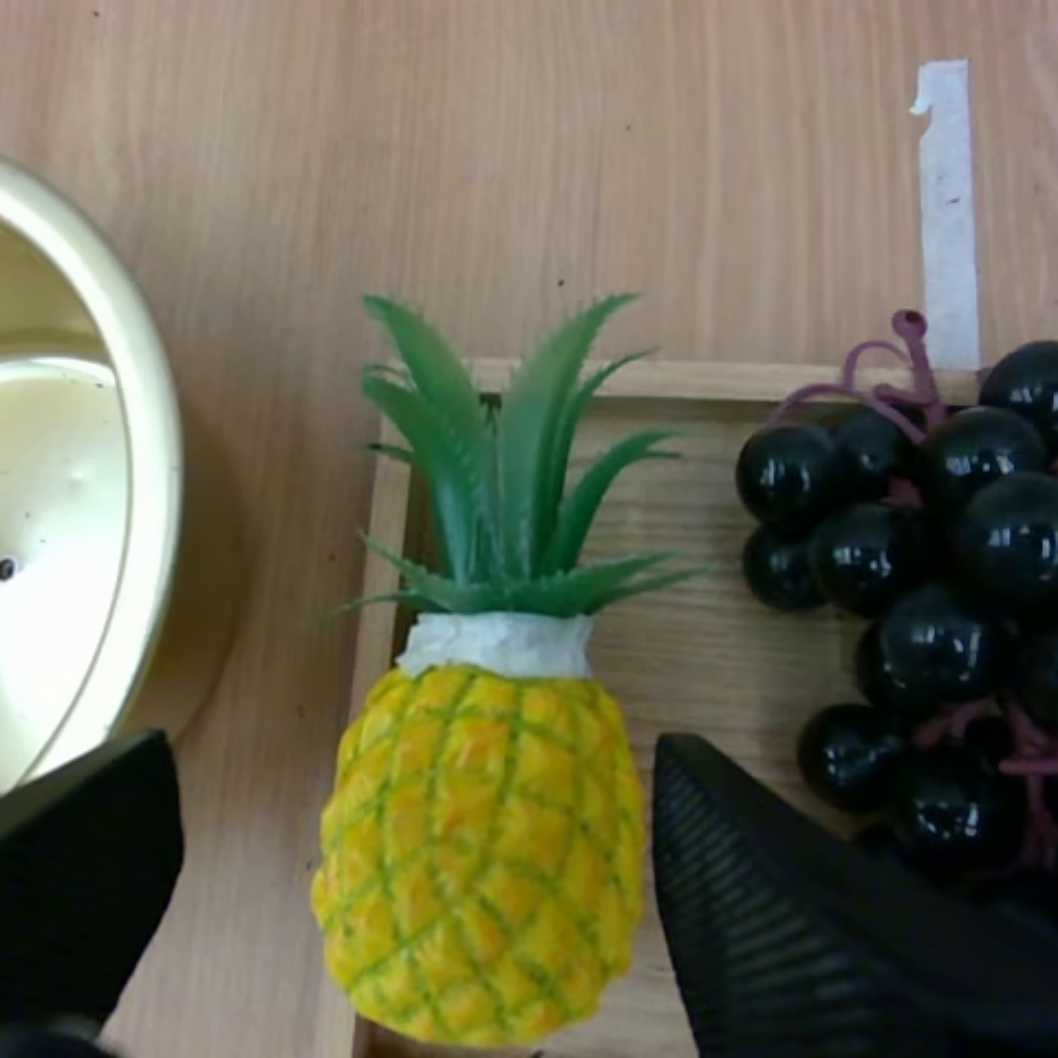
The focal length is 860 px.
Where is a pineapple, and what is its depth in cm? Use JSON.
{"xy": [486, 849], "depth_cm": 13.2}
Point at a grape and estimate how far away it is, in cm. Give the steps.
Position in the image: (990, 571)
Opposite edges: (1012, 474), (1045, 609)
Apparent size = sqrt((1045 - 1012)^2 + (609 - 474)^2) = 139 px
Real size: about 2.1 cm
Distance from the camera = focal length * real size / apparent size = 860 * 2.1 / 139 = 13.0 cm
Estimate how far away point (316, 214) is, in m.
0.234
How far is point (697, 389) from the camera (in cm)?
18.4
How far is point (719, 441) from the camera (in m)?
0.196
